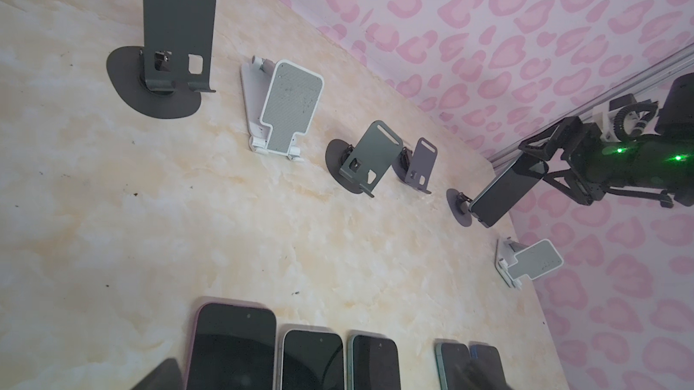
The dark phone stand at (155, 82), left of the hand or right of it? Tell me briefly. Easy: left.
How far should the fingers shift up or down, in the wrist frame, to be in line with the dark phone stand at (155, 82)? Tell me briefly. A correction of 6.8 centimeters up.
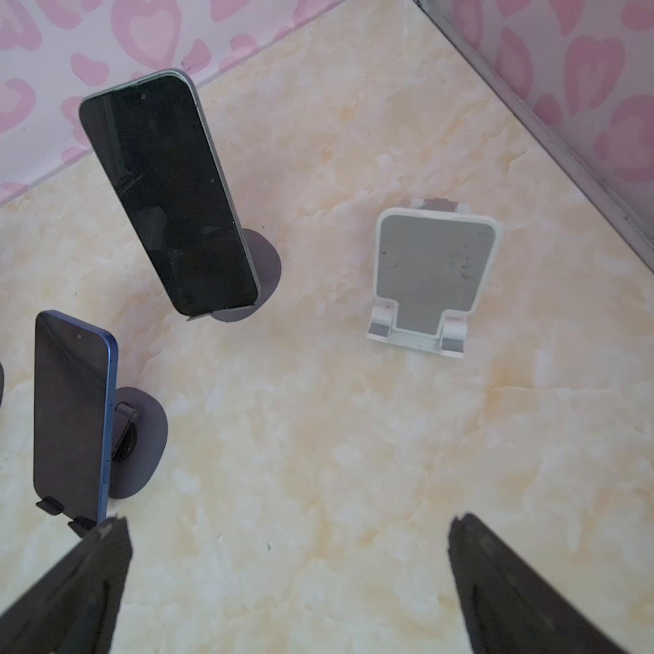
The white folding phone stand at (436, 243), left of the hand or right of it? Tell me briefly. Easy: right.
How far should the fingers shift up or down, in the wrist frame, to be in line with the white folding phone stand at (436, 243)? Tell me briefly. A correction of 3.4 centimeters up.
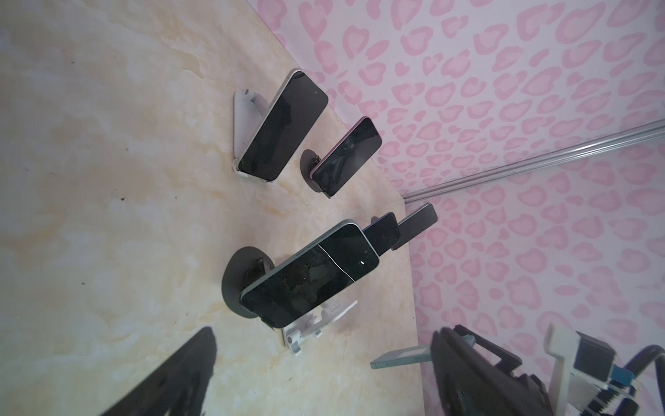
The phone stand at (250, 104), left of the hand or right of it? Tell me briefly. Easy: left.
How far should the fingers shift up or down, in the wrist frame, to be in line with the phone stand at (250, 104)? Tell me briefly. A correction of 5.9 centimeters up.
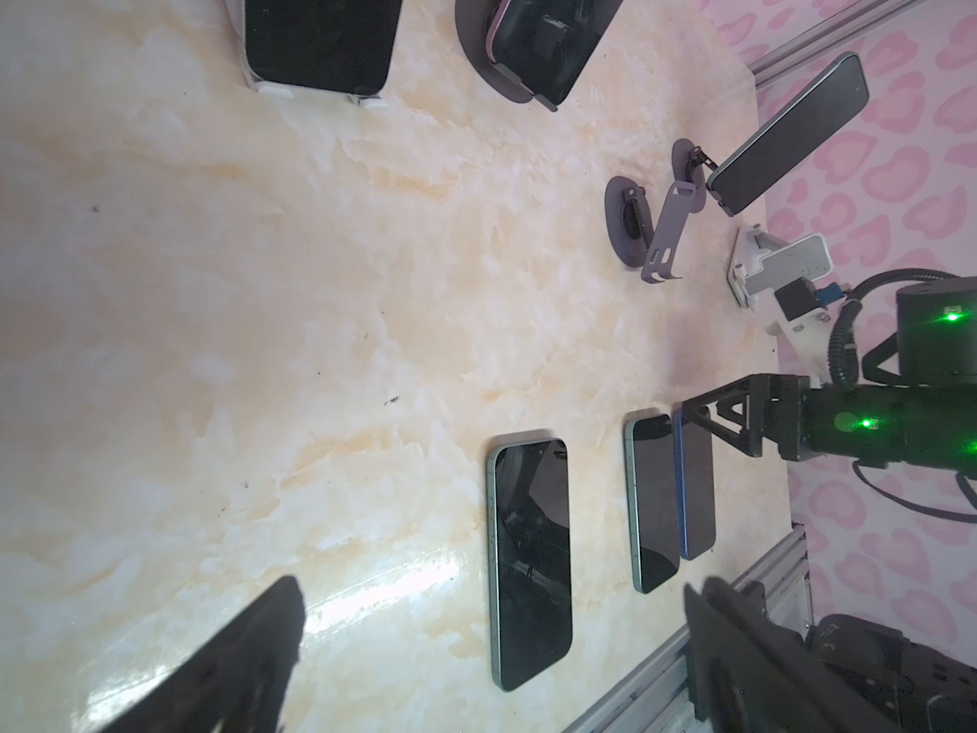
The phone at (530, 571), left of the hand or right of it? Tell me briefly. Easy: right.
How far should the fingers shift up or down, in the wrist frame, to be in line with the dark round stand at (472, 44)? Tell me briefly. A correction of 14.8 centimeters up.
